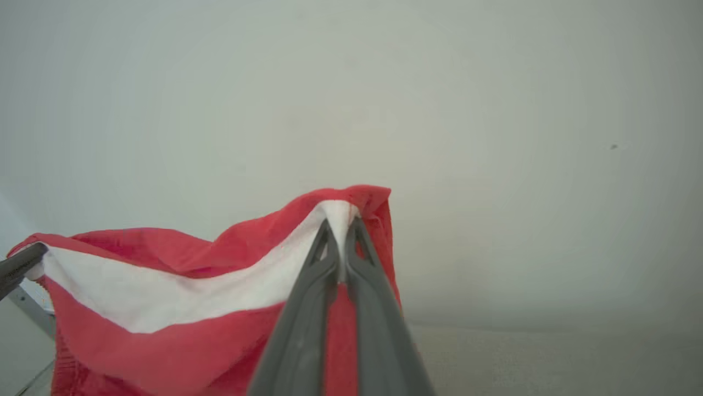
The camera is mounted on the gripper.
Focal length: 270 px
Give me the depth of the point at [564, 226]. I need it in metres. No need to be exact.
around 0.41 m

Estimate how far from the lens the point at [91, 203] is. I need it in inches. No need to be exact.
around 27 in

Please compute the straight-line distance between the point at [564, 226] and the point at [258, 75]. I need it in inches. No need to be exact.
around 21 in

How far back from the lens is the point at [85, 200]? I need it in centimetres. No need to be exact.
around 70 cm

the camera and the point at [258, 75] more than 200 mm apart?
yes

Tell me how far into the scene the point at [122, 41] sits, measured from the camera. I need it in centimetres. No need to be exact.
around 45 cm

